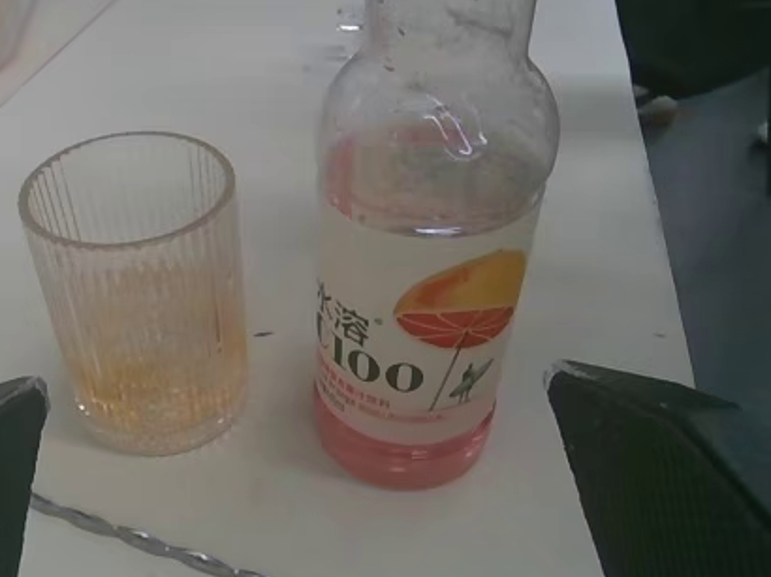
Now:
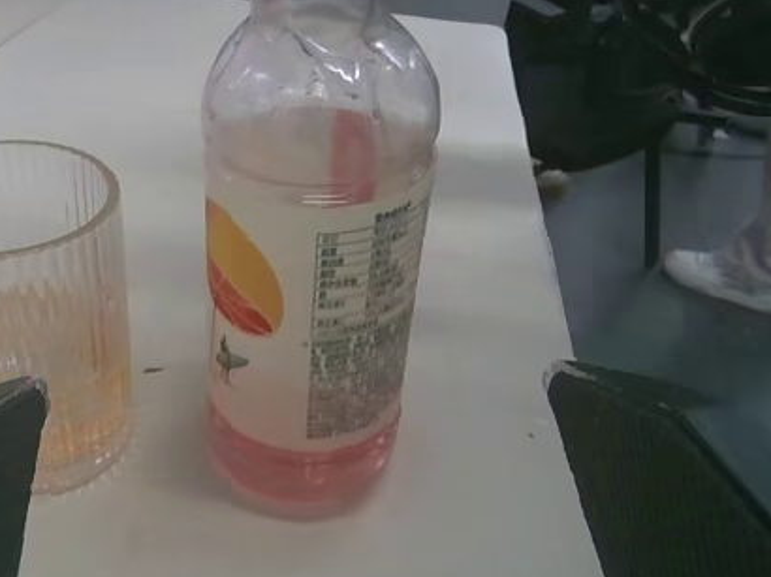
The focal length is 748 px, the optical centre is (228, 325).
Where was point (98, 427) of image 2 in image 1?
[220, 391]
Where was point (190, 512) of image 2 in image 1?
[306, 466]
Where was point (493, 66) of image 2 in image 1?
[594, 2]
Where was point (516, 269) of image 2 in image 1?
[618, 222]
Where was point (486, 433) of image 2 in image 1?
hidden
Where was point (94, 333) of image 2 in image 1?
[216, 308]
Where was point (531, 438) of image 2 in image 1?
hidden
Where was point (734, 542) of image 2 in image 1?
on the gripper
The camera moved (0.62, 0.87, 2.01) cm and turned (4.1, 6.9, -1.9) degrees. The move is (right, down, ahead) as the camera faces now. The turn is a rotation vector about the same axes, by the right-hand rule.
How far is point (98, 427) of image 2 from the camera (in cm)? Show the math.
Match in image 1: (220, 391)
Lens distortion: small
With the camera's turn undone = (220, 391) rotated by (-4.1, -6.9, 1.9) degrees = (126, 444)
Parallax in x = 126 - 98 = 28 px
Pixels from centre = 126 - 228 = -102 px
Depth = (focal length × move right - pixels from centre × move ahead) / parallax = (748 × 0.62 - (-102) × 2.01) / 28 = (463.76 - (-205.02)) / 28 = 668.78 / 28 = 23.9 cm
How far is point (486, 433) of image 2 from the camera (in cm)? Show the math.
Match in image 1: hidden, so can't triangulate
Depth ≈ 26.4 cm
